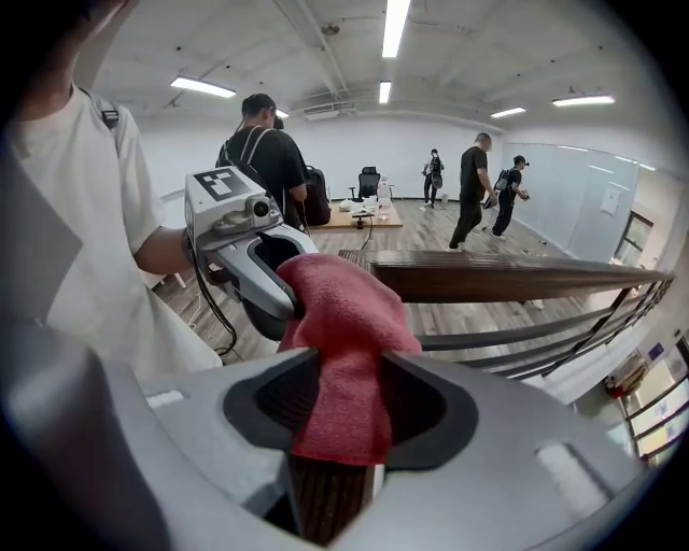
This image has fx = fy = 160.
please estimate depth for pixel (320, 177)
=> ~1.029 m
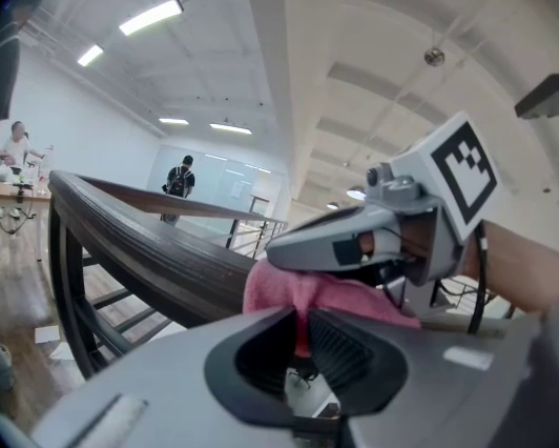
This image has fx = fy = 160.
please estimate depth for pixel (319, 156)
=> ~4.791 m
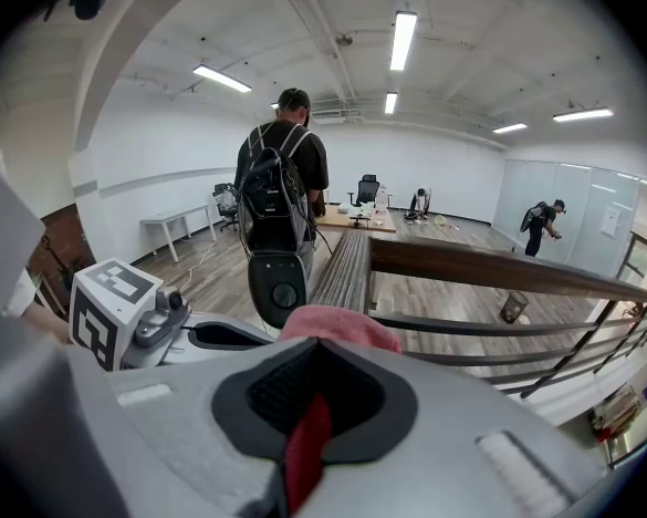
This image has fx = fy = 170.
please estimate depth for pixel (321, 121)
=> ~4.183 m
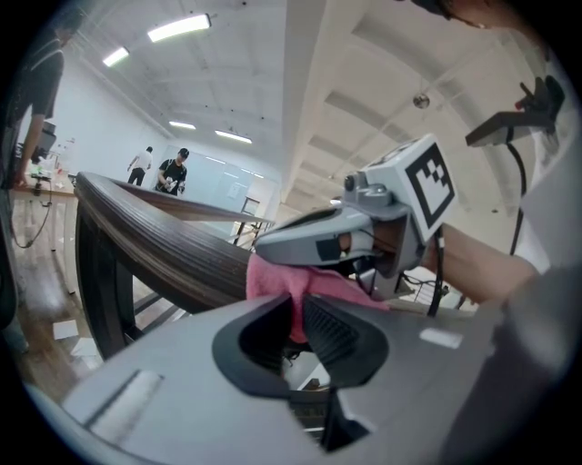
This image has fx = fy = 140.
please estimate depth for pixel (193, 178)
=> ~4.060 m
